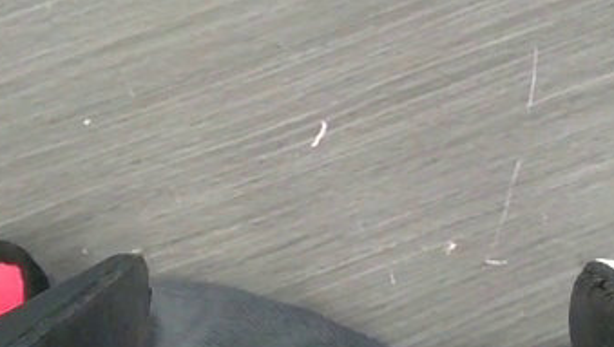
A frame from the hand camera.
please estimate depth for the surface at x=96, y=165
Answer:
About 33.8 cm
Determine whether the surface at x=267, y=29 is positioned at a distance of less than 63 cm from the camera. Reply YES or NO.
Answer:
YES
What's the depth to the surface at x=515, y=143?
Answer:
About 31.5 cm
Now determine: the surface at x=584, y=346 or the surface at x=558, y=262, which is farther from the camera?
Answer:
The surface at x=558, y=262
How far off is the surface at x=464, y=127 from whoever took this picture?
Answer:
About 32.0 cm
Let me know the depth of the surface at x=470, y=196.
Answer:
About 31.0 cm
How far is it from the surface at x=267, y=29 over to the surface at x=515, y=143?
Answer:
About 12.0 cm
